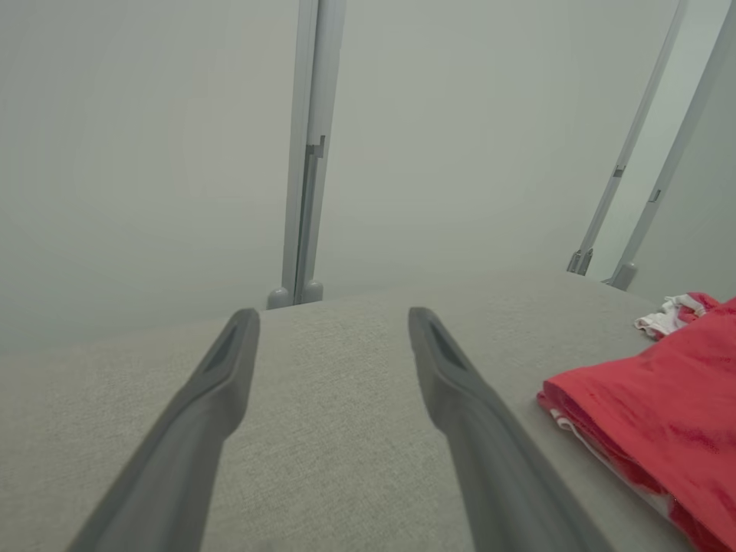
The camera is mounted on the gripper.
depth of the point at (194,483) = 6.1 cm
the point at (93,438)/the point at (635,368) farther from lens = The point at (635,368)
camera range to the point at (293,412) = 22.9 cm
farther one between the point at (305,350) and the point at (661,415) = The point at (305,350)
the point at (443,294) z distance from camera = 45.3 cm
